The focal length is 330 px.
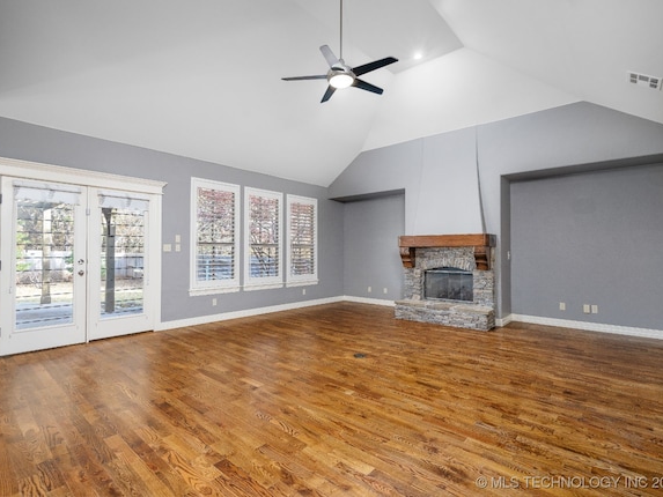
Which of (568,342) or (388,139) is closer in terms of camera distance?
(568,342)

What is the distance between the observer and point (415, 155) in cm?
665

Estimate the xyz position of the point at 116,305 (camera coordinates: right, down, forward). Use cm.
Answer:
(-318, 84, 473)

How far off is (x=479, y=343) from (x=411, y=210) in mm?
2936

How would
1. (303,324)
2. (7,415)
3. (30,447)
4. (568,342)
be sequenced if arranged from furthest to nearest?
(303,324) > (568,342) > (7,415) > (30,447)

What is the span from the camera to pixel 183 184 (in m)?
5.46

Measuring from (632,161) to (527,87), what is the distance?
5.82 feet

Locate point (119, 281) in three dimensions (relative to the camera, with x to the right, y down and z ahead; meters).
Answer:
(-3.16, 0.49, 4.77)

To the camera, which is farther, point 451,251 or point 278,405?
point 451,251

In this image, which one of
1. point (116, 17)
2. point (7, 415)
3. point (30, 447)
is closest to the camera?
point (30, 447)

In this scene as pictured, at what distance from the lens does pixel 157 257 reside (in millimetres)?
5108

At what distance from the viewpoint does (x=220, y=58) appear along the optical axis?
4187mm

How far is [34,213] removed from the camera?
400cm

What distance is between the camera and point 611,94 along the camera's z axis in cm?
423

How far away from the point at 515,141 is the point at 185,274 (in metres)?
5.87

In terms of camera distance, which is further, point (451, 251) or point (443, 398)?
point (451, 251)

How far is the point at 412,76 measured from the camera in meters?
5.60

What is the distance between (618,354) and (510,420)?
2739 millimetres

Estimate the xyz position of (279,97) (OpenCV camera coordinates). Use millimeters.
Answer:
(-834, -2387, 5191)

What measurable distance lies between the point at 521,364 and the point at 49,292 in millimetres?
5779

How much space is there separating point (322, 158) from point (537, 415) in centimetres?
580

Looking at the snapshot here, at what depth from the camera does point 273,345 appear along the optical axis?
14.5 ft

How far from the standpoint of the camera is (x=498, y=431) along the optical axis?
91.4 inches
